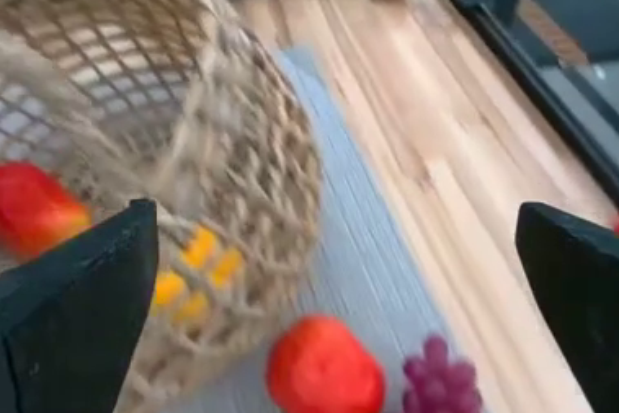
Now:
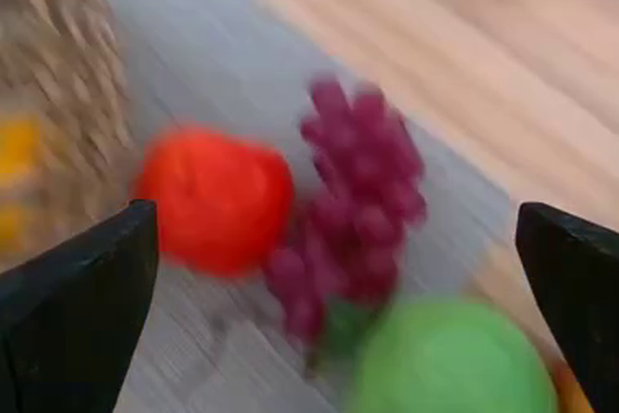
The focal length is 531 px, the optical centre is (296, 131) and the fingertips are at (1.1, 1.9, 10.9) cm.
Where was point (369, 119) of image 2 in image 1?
[461, 388]
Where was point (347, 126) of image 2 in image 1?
[440, 381]
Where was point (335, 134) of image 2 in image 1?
[429, 382]
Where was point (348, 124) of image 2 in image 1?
[441, 380]
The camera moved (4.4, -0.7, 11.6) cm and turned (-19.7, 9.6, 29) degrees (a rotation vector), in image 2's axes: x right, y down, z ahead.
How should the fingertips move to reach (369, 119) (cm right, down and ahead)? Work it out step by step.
In image 1: (461, 388)
Lens distortion: small
Corrected for the turn = (461, 388) rotated by (19.7, -9.6, -29) degrees = (410, 112)
Parallax in x = 410 - 369 = 41 px
Pixels from centre = 410 - 296 = 114 px
Depth = (focal length * move right - pixels from centre * move ahead) / parallax = (531 * 4.4 - 114 * 11.6) / 41 = (2336.4 - 1322.4) / 41 = 1014 / 41 = 24.7 cm
Right of the camera = (x - centre x) * depth / focal length = (369 - 296) * 24.7 / 531 = 3.4 cm
Down from the camera = (y - centre y) * depth / focal length = (119 - 131) * 24.7 / 531 = -0.6 cm
From the fingertips = (right, down, depth) - fingertips = (3.4, -0.6, 24.7) - (1.1, 1.9, 10.9) = (2.3, -2.5, 13.8) cm
Between the fingers? no
